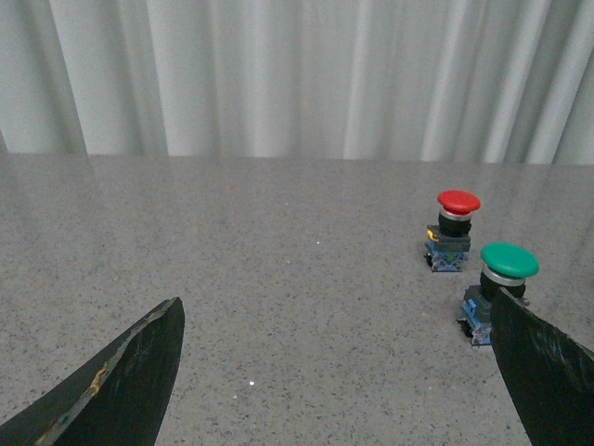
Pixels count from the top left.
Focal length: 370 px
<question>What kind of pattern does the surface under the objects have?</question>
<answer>Small speckles</answer>
<question>What's the range from the camera to point [525, 398]? Roughly is fine. Reply in plain English.</question>
<answer>Estimated at 3 inches.</answer>
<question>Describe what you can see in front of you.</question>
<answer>Two small button-like objects, one with a red cap and one with a green cap, stand on the right of a speckled grey surface in front of a pale curtain, with dark gripper fingers at the bottom edges.</answer>
<question>Checking: how far is point [556, 267] from my camera right now? Roughly is fine. Reply in plain English.</question>
<answer>Maybe 15 inches.</answer>
<question>Depth to point [541, 227], please. Roughly is fine. Reply in plain English.</question>
<answer>18 inches or so.</answer>
<question>Please report the distance between the lens and the red-capped button @ [454, 229]. Roughly is fine. Reply in plain English.</question>
<answer>14 inches.</answer>
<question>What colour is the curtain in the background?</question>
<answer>White or pale grey</answer>
